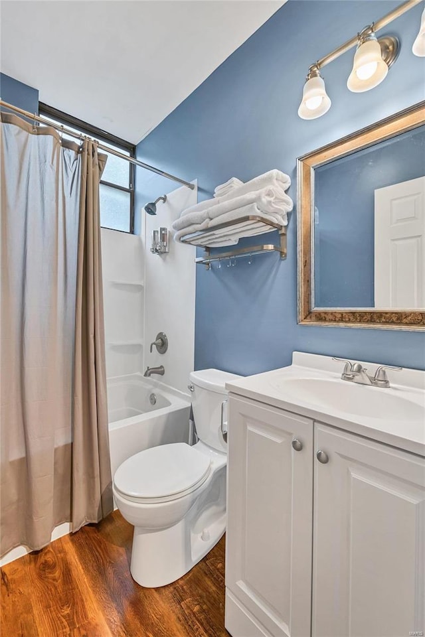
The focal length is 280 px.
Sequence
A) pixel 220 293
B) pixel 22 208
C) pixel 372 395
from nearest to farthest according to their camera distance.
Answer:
pixel 372 395 → pixel 22 208 → pixel 220 293

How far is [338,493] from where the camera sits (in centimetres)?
72

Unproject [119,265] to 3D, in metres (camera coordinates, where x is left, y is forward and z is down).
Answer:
(0.83, 2.50, -0.47)

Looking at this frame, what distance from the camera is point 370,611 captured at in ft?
2.19

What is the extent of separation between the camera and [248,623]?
3.15 ft

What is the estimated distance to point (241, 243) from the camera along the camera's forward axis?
5.48ft

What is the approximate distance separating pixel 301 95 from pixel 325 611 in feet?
6.46

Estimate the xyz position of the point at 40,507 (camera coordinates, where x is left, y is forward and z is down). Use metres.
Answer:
(0.83, 1.36, 0.92)

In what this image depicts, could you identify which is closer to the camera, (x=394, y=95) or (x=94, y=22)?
(x=394, y=95)

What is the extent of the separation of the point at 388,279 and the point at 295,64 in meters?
1.17

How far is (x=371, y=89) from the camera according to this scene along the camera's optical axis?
1.10 metres

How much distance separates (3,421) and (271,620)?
133 cm

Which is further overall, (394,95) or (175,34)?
(175,34)

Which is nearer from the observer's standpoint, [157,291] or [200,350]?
[200,350]

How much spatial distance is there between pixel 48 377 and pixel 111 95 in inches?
80.1

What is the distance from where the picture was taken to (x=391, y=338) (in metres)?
1.06

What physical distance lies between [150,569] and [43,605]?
426mm

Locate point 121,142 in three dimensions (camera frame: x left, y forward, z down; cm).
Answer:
(85, 262, -164)

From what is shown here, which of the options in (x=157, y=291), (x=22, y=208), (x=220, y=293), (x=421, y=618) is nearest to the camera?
(x=421, y=618)

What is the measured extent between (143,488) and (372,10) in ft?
7.01

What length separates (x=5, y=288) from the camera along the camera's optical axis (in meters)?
1.32

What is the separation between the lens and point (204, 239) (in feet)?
5.39

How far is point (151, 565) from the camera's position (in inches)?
47.5
